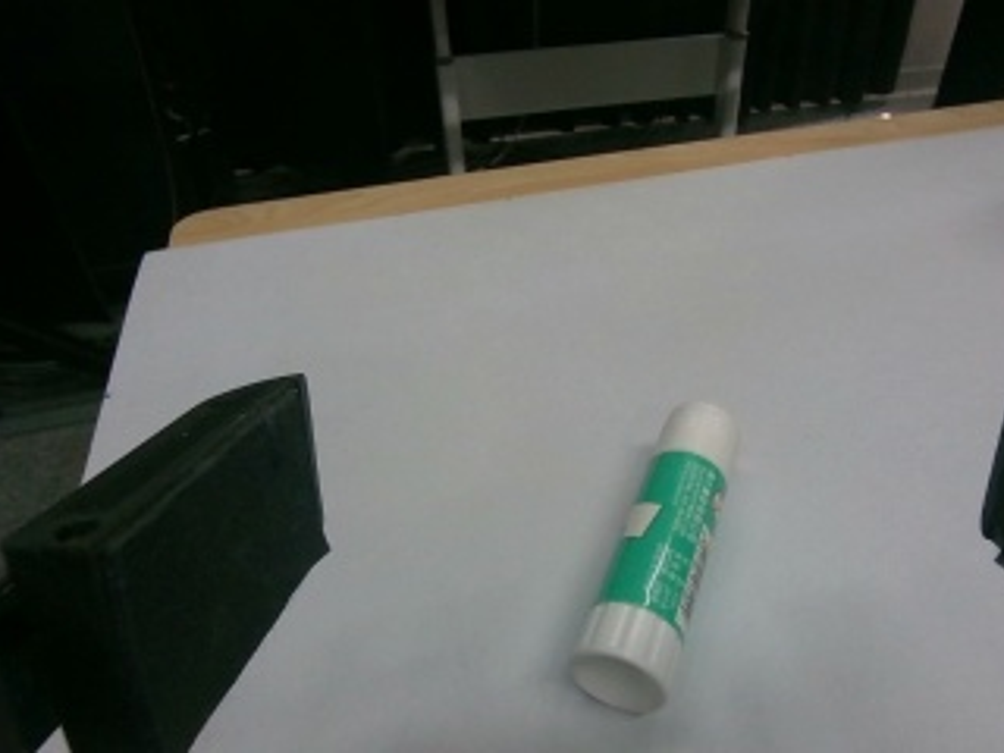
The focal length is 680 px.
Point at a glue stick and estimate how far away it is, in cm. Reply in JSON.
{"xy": [625, 657], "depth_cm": 15.9}
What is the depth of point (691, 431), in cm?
21.8
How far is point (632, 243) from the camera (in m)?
0.371
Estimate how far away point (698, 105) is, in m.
2.135
